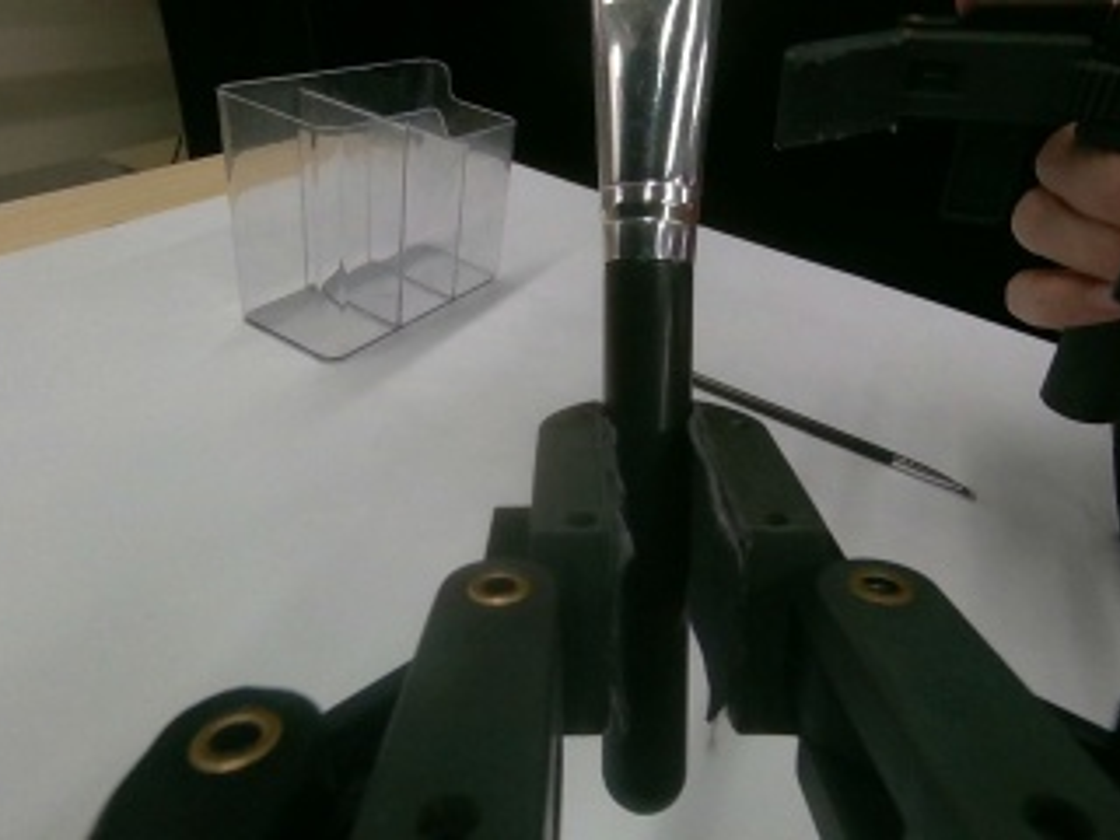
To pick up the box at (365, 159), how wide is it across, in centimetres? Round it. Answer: 13cm
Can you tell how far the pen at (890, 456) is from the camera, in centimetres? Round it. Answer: 34cm
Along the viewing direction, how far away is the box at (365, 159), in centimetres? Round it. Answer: 29cm
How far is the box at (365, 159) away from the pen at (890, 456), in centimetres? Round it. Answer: 25cm
